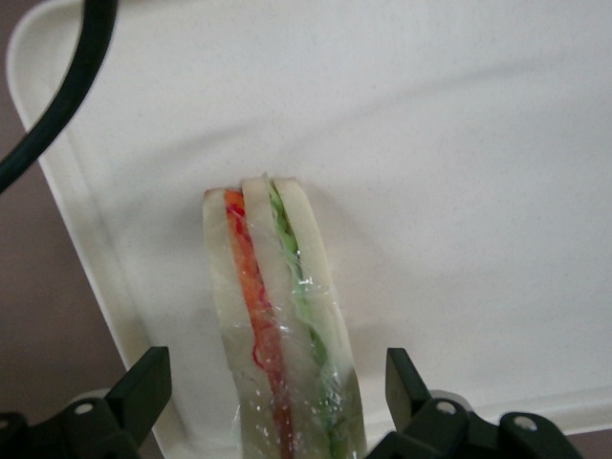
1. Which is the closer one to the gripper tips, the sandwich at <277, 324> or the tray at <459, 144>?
The sandwich.
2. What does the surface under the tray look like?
It is a plain brownish surface.
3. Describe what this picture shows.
A plastic-wrapped sandwich with red and green fillings lies on a pale tray, with two black gripper fingers at the bottom and a dark cable-like curve at the upper left.
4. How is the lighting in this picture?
Soft and somewhat dim
